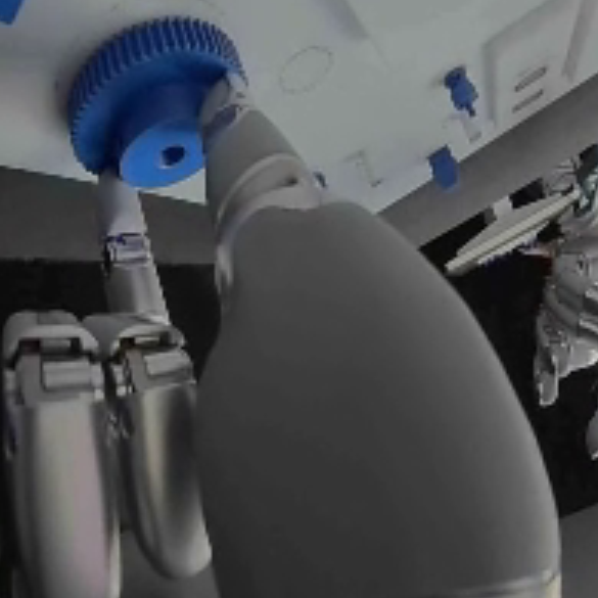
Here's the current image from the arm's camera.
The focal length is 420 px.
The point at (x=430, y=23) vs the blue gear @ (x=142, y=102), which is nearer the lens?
Looking at the point at (x=430, y=23) and the blue gear @ (x=142, y=102), the camera sits closer to the blue gear @ (x=142, y=102).
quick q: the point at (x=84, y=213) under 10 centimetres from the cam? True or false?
false
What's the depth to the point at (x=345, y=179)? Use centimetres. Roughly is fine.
Along the camera's viewing axis, the point at (x=345, y=179) is 27 centimetres out.
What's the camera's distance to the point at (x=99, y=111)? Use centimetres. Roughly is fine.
The point at (x=99, y=111) is at a depth of 10 centimetres.
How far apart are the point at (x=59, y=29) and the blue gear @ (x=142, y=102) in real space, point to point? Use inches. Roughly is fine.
The distance separating the point at (x=59, y=29) and the blue gear @ (x=142, y=102) is roughly 1 inch.
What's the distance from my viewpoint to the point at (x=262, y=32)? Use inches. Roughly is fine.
In this image, the depth of the point at (x=262, y=32) is roughly 5 inches.
